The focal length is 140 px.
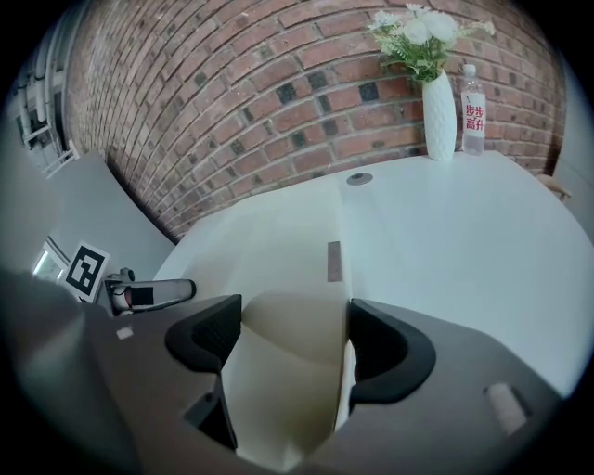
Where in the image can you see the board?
(282, 250)

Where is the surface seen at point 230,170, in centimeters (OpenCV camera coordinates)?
(-21.9, -21.0, 41.5)

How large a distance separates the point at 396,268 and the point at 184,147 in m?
0.646

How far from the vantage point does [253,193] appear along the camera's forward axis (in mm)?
471

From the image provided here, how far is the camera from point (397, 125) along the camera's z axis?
24.6 cm

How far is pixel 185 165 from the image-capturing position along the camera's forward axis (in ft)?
1.359

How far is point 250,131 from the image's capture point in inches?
12.59

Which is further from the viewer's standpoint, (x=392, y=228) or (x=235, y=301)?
(x=392, y=228)

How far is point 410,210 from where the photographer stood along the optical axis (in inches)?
7.14

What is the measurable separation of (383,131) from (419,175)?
0.145m

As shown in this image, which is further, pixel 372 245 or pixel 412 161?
pixel 412 161

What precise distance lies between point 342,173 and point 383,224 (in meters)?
0.209

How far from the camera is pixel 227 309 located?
0.221 ft

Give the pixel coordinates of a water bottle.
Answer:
[472, 110]

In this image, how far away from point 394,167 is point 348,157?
12.2 centimetres

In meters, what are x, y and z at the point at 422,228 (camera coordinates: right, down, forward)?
(0.170, -0.007, 0.153)

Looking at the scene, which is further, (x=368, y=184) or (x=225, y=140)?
(x=225, y=140)

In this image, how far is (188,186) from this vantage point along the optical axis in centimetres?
48.7

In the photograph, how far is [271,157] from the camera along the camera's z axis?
14.52 inches
